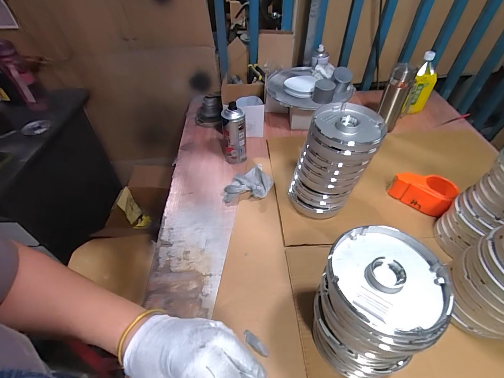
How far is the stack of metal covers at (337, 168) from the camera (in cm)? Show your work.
Opposite edges: (361, 105), (305, 216)
Actual size across the view ≈ 27.9 cm
Apparent size = √((361 - 305)² + (216 - 105)²) = 124 px
Focal length ≈ 270 px
Depth = focal length × actual size / apparent size = 270 × 27.9 / 124 = 60.8 cm
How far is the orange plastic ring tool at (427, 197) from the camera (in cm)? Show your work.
Opposite edges: (395, 175), (451, 204)
Actual size across the view ≈ 15.6 cm
Apparent size = √((451 - 395)² + (204 - 175)²) = 63 px
Depth = focal length × actual size / apparent size = 270 × 15.6 / 63 = 66.9 cm
